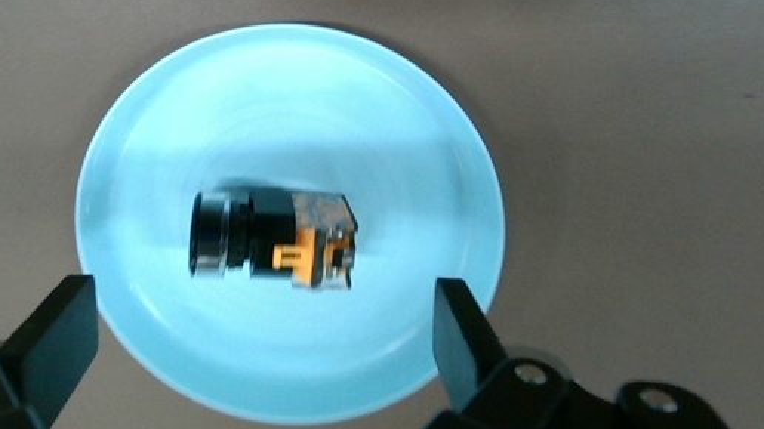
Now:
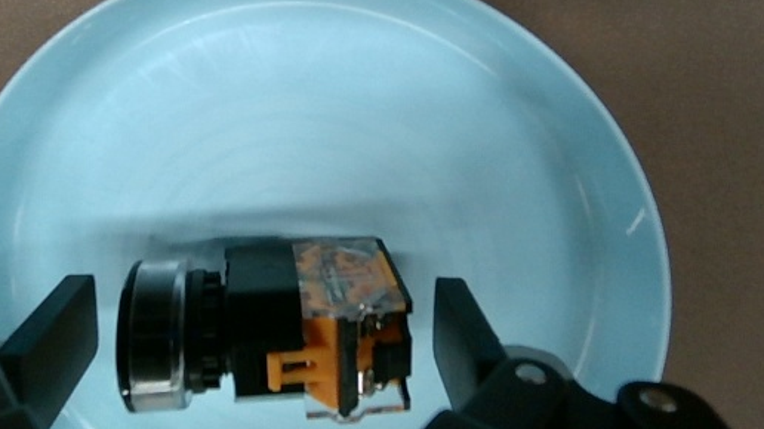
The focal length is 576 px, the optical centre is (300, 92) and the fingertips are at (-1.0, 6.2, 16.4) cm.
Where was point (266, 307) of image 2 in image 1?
[276, 222]
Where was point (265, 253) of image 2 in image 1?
[275, 195]
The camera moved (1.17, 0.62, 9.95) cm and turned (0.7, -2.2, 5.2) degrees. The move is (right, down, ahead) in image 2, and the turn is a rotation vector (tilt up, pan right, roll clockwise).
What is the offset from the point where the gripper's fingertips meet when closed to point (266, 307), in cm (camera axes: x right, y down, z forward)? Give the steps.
Same point in image 1: (276, 222)
Lens distortion: small
With the camera's turn undone = (276, 222) rotated by (-0.7, 2.2, -5.2) degrees = (310, 230)
Shift in y = 230 - 307 = -77 px
Pixels from centre = 230 - 92 = 138 px
Depth = (focal length × move down - pixels from centre × move ahead) / shift = (576 × 0.62 - 138 × 9.95) / (-77) = (357.12 - 1373.1) / (-77) = -1015.98 / (-77) = 13.2 cm
Right of the camera = (x - centre x) × depth / focal length = (266 - 300) × 13.2 / 576 = -0.8 cm
Down from the camera = (y - centre y) × depth / focal length = (307 - 92) × 13.2 / 576 = 4.9 cm
From the fingertips = (right, down, depth) - fingertips = (-0.8, 4.9, 13.2) - (-1.0, 6.2, 16.4) = (0.2, -1.3, -3.2) cm
Between the fingers? maybe
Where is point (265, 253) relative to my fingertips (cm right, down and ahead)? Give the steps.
Same point in image 1: (275, 195)
Lens distortion: small
With the camera's turn undone = (275, 195) rotated by (-0.7, 2.2, -5.2) degrees = (307, 203)
Shift in y = 203 - 253 = -50 px
Pixels from centre = 203 - 92 = 111 px
Depth = (focal length × move down - pixels from centre × move ahead) / shift = (576 × 0.62 - 111 × 9.95) / (-50) = (357.12 - 1104.45) / (-50) = -747.33 / (-50) = 14.9 cm
Right of the camera = (x - centre x) × depth / focal length = (265 - 300) × 14.9 / 576 = -0.9 cm
Down from the camera = (y - centre y) × depth / focal length = (253 - 92) × 14.9 / 576 = 4.2 cm
From the fingertips = (right, down, depth) - fingertips = (-0.9, 4.2, 14.9) - (-1.0, 6.2, 16.4) = (0.1, -2.0, -1.5) cm
Between the fingers? no
